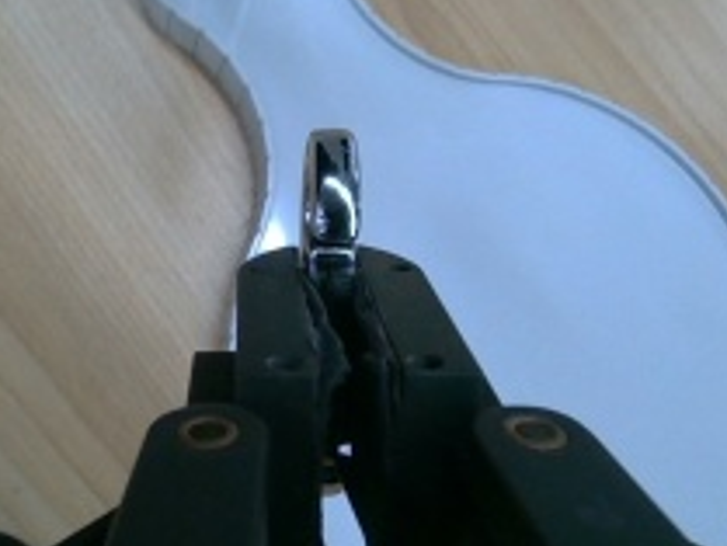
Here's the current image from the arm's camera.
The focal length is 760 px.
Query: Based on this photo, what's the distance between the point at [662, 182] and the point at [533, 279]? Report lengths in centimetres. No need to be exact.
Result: 5 cm
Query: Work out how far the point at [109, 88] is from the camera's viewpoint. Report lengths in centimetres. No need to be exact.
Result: 21 cm
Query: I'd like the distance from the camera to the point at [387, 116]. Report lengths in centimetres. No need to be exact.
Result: 22 cm
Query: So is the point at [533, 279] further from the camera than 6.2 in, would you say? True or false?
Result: True
